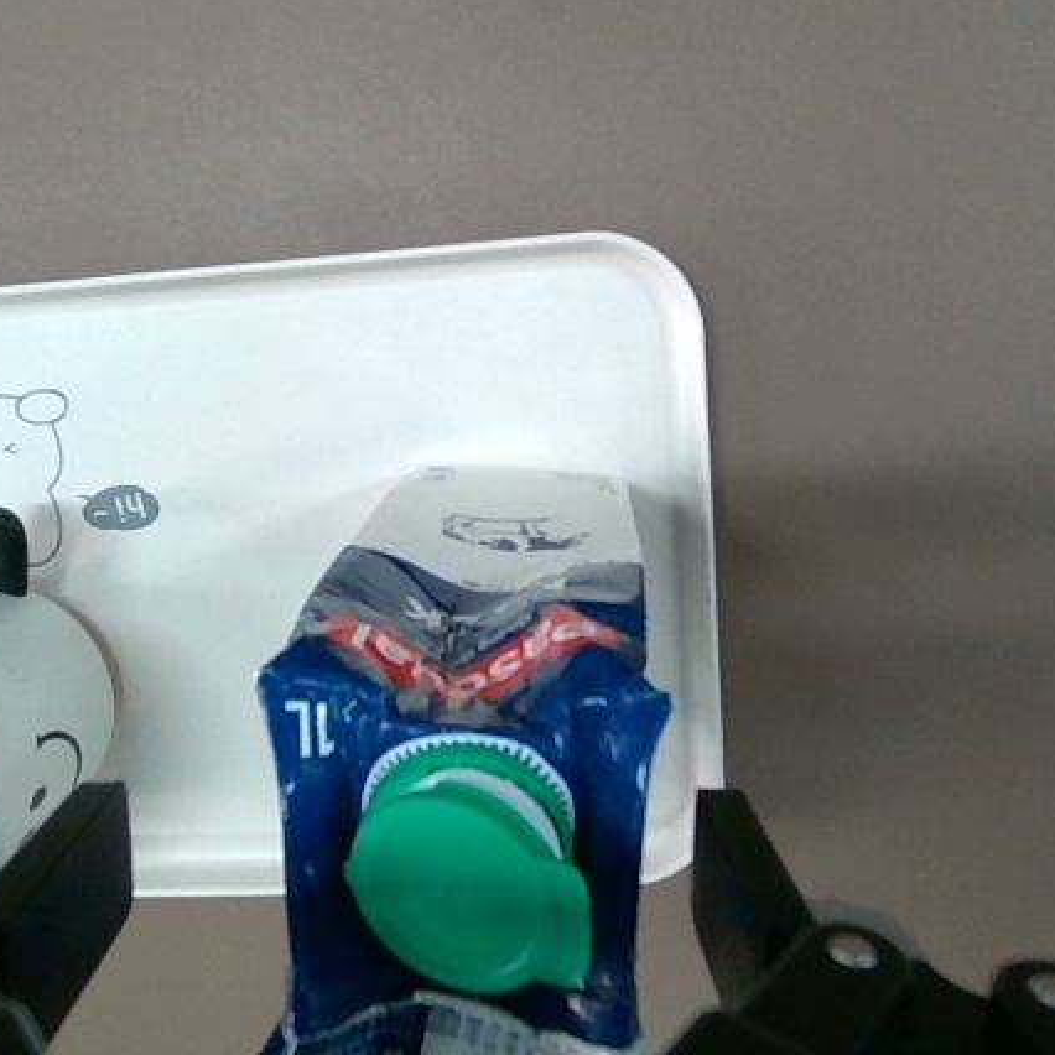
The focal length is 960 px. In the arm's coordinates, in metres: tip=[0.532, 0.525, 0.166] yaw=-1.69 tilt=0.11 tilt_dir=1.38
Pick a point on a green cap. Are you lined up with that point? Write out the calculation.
Green cap: pixel (451, 872)
Where the gripper would land: (421, 813)
Error right in the picture: about 0.010 m
Error up in the picture: about 0.009 m (measured in the arm's xy plane; from this camera angle, the point appears below the landing spot)
Picture right, in the arm's axes = (cos(yaw), sin(yaw)) = (cos(-1.69), sin(-1.69)) = (-0.119, -0.993)
Picture up, in the arm's axes = (-sin(yaw), cos(yaw)) = (0.993, -0.119)
Move = error right * picture right + error up * picture up = 0.010 * (-0.119, -0.993) + 0.009 * (0.993, -0.119) = (0.008, -0.011) m
New position = tip + move = (0.532, 0.525) + (0.008, -0.011) = (0.540, 0.514) m
Length of the move = sqrt(0.008^2 + (-0.011)^2) = 0.014 m
Lined up (within 0.02 m)? 0.014 < 0.02, so yes
